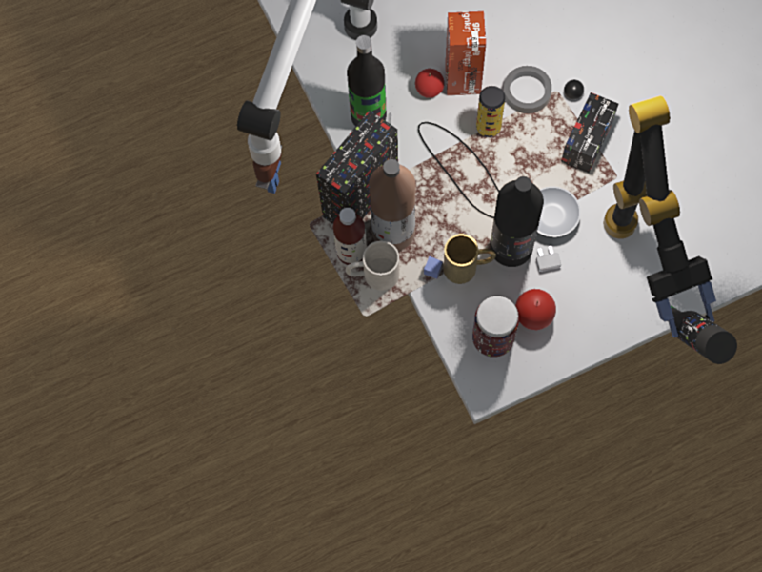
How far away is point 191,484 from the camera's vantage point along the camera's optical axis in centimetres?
346.7

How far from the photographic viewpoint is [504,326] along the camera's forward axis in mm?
2513

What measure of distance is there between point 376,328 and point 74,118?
107.6 centimetres

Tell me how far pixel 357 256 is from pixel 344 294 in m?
0.971

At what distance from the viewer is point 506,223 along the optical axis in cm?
250.6

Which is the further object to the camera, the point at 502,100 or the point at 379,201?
the point at 502,100

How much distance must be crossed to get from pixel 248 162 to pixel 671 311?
1.605 meters

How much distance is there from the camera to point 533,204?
2463 mm

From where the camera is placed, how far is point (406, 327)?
3600mm

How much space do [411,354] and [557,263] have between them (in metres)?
0.958

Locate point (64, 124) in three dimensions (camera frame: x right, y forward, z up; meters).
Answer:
(-0.907, 3.830, 0.462)

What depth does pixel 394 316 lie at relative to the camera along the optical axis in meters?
3.611

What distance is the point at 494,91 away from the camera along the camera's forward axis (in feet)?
8.809

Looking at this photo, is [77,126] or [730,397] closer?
[730,397]

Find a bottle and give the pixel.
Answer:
[350,236]

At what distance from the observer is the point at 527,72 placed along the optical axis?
283.1cm

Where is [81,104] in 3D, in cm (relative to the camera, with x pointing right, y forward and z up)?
(-86.2, 385.1, 52.2)

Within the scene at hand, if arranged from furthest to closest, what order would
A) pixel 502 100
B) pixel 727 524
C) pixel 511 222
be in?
pixel 727 524
pixel 502 100
pixel 511 222
